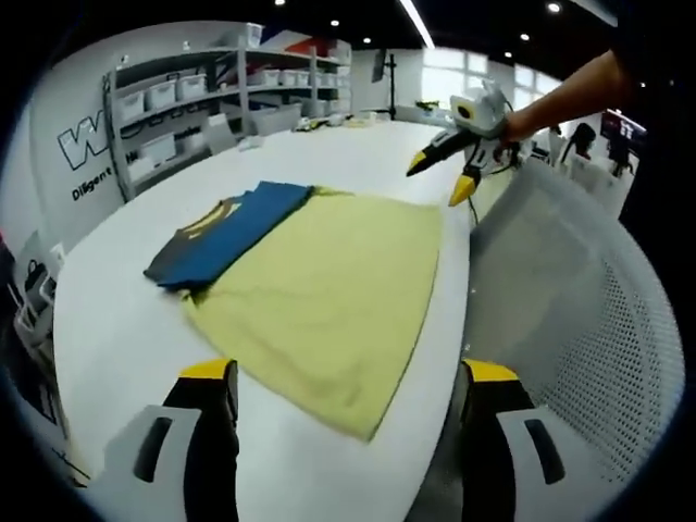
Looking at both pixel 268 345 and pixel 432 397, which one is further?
pixel 268 345

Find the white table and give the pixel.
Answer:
[110,305]

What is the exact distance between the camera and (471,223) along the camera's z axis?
0.362 metres

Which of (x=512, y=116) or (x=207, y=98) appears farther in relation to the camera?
(x=207, y=98)

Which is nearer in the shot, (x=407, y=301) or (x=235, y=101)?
(x=407, y=301)

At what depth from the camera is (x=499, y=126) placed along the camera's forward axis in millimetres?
245

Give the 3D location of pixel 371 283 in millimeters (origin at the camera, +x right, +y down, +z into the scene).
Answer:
(21, 25, 253)

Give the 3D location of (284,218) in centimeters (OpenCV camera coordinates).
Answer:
(-11.4, -7.2, 37.4)

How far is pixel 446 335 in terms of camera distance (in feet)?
0.650

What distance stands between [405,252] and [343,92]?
521.3 cm

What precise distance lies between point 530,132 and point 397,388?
1.406 ft

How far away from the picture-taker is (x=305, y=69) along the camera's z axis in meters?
2.934

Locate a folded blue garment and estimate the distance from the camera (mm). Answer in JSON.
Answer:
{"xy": [223, 228], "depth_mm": 351}

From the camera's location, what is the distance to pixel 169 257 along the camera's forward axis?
0.293m

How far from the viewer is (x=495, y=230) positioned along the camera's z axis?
0.297 meters

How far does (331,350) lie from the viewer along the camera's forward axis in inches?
7.49

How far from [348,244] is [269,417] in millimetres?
230

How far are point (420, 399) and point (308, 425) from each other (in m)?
0.089

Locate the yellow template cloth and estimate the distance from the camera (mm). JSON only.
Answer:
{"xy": [325, 294], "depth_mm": 242}

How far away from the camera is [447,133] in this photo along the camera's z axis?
313 mm
